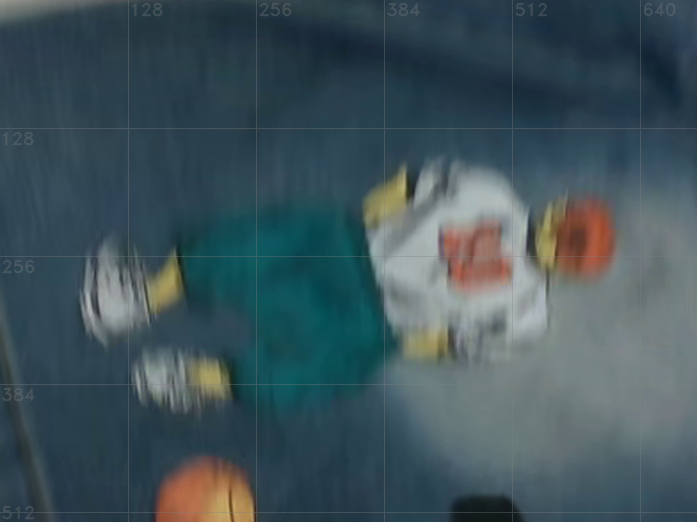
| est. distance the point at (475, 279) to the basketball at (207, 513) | 9.0 cm |
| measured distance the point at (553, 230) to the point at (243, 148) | 8.4 cm |
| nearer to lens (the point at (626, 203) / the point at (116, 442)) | The point at (116, 442) |
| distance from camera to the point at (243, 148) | 27.4 cm |
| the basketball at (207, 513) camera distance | 25.3 cm |
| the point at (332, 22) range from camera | 28.4 cm |
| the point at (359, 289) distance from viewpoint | 27.2 cm |
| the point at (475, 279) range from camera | 27.9 cm |
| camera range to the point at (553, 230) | 28.6 cm |
